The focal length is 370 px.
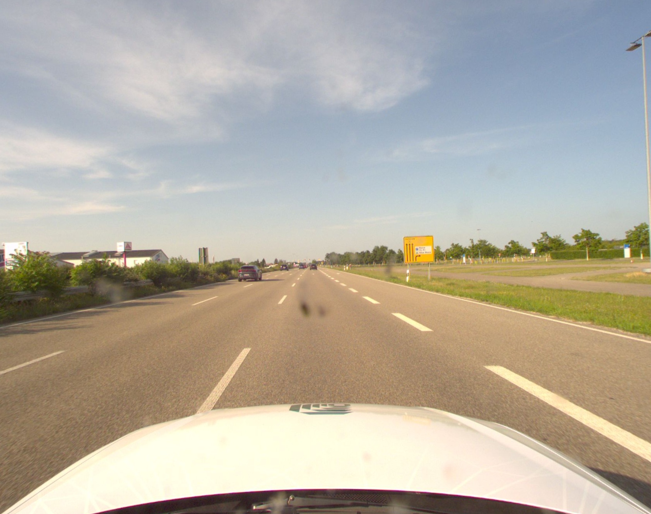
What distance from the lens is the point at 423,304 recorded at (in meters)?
14.0

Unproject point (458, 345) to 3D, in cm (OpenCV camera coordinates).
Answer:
(243, 162, 690)

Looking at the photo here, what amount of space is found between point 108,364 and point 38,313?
8445 millimetres

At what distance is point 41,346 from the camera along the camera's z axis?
7288mm

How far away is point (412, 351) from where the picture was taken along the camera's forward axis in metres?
6.56

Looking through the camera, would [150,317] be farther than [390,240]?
No

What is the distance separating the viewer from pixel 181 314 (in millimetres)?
12049

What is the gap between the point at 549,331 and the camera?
816cm

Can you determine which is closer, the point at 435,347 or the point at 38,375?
the point at 38,375

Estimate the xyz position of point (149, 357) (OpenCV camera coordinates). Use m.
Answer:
(-2.99, 1.69, 6.21)

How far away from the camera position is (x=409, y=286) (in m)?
24.1

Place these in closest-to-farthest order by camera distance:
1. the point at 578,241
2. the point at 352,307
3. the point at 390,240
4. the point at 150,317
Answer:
the point at 150,317, the point at 352,307, the point at 390,240, the point at 578,241

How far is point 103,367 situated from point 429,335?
20.0 ft

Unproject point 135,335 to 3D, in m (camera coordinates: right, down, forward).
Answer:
(-4.32, 1.76, 8.31)

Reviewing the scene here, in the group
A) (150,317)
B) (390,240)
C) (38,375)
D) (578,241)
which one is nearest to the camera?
(38,375)

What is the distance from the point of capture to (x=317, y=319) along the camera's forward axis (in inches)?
412

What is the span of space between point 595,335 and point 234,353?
23.5 feet

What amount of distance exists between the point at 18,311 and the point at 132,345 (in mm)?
7490

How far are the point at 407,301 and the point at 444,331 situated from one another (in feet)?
21.9

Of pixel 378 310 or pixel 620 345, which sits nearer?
pixel 620 345

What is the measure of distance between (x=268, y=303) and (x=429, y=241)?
19774 mm

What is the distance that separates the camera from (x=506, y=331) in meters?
8.22

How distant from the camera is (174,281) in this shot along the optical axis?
82.4 ft
